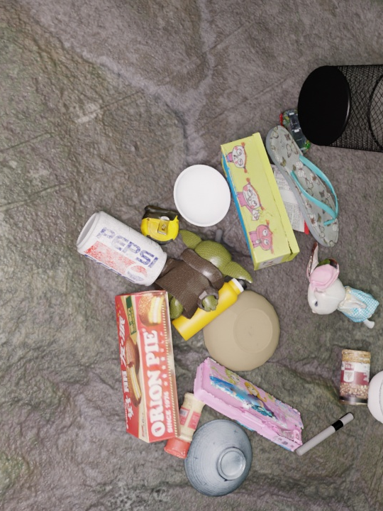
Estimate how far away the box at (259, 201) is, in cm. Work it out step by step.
Edges: (240, 138), (279, 263)
True span ~ 23.1 cm
Span in pixels = sqrt((279 - 240)**2 + (263 - 138)**2) = 131 px
Focal length ~ 650 px
Distance from the camera = focal length * true span / span in pixels = 650 * 23.1 / 131 = 114.6 cm
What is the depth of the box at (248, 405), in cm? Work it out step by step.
Edges: (196, 374), (302, 437)
True span ~ 22.1 cm
Span in pixels = sqrt((302 - 196)**2 + (437 - 374)**2) = 123 px
Distance from the camera = focal length * true span / span in pixels = 650 * 22.1 / 123 = 116.8 cm
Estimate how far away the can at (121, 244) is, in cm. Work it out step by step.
Edges: (83, 227), (161, 271)
True span ~ 15.0 cm
Span in pixels = sqrt((161 - 83)**2 + (271 - 227)**2) = 90 px
Distance from the camera = focal length * true span / span in pixels = 650 * 15.0 / 90 = 108.3 cm
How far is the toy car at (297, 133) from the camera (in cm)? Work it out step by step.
Edges: (286, 110), (304, 152)
True span ~ 9.0 cm
Span in pixels = sqrt((304 - 286)**2 + (152 - 110)**2) = 46 px
Distance from the camera = focal length * true span / span in pixels = 650 * 9.0 / 46 = 127.2 cm
